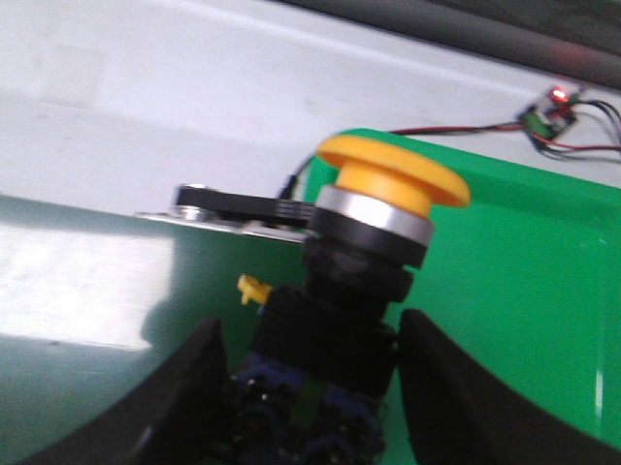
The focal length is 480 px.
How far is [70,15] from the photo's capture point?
30.9cm

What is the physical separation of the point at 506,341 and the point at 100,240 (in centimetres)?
26.8

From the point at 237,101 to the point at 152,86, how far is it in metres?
0.054

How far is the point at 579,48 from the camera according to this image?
0.364 metres

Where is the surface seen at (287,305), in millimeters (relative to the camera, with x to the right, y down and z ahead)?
(-4, 18, 104)

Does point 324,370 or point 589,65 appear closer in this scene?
point 324,370

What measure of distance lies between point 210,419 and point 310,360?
23mm

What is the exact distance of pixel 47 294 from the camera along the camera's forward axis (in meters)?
0.209

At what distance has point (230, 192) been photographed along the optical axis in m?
0.304

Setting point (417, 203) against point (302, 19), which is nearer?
point (417, 203)

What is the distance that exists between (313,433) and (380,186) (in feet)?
0.175

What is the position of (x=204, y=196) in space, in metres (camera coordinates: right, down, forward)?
(-0.054, -0.013, 0.251)

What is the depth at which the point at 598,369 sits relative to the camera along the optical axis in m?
0.338

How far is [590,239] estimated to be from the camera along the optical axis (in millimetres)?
362

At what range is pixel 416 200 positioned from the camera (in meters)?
0.107

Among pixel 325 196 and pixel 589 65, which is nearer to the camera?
pixel 325 196

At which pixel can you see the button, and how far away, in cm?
[361, 281], 10.1 cm

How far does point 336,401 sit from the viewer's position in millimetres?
99
